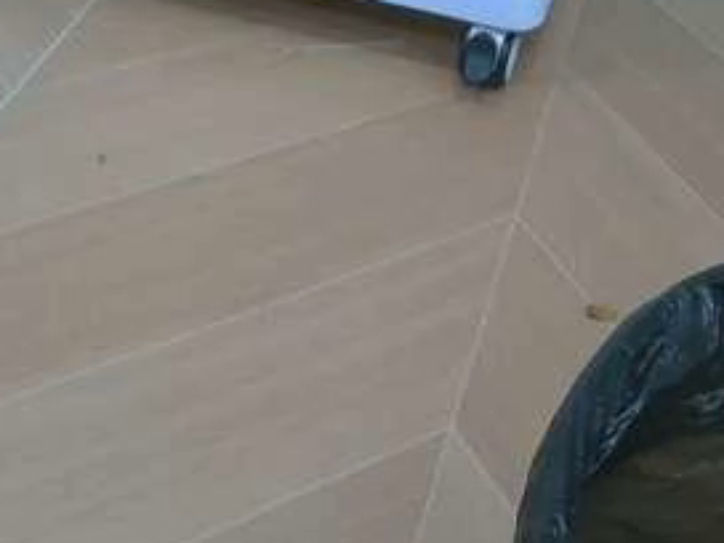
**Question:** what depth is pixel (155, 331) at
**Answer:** around 689 millimeters

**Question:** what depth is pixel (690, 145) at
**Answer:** around 838 millimeters

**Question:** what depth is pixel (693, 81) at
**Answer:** around 897 millimeters

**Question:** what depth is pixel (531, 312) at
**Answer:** around 711 millimeters

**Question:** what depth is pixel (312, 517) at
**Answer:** around 599 millimeters

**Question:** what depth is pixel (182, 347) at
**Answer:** around 679 millimeters

